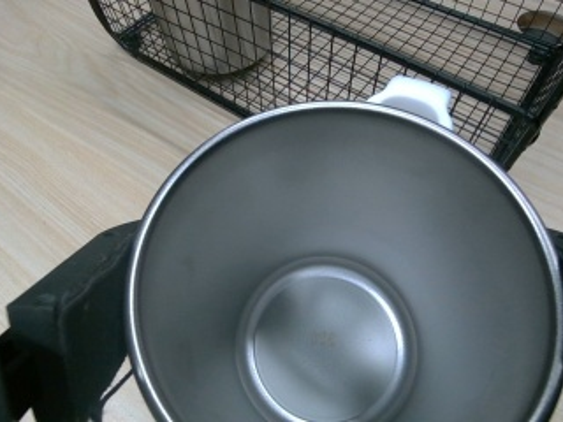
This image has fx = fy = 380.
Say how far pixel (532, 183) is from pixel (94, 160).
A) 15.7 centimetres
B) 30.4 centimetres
B
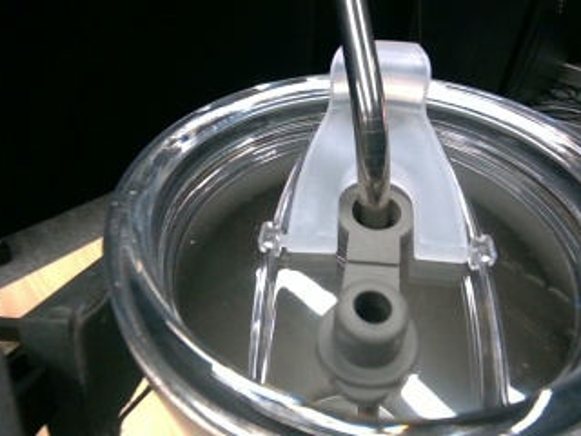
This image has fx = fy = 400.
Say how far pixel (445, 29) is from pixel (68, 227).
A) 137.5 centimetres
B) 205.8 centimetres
A
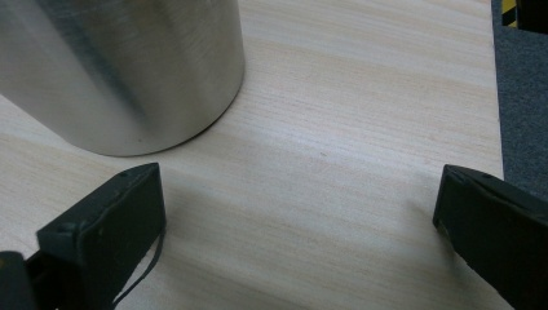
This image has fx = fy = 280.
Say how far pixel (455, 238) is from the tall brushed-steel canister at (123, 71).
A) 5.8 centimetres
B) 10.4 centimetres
B
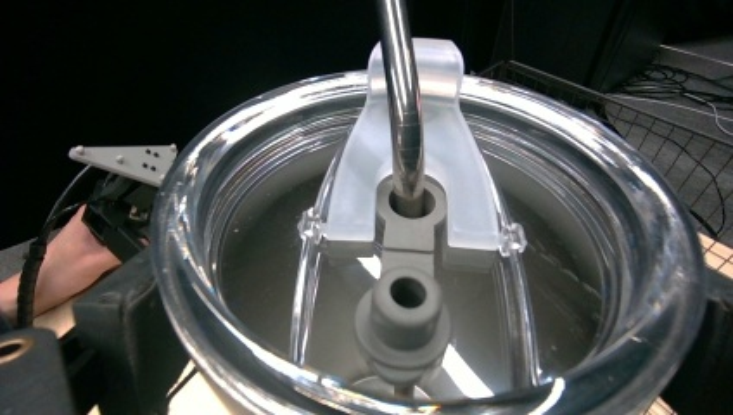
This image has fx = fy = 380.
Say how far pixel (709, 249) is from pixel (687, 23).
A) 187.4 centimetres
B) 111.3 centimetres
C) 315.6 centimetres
A
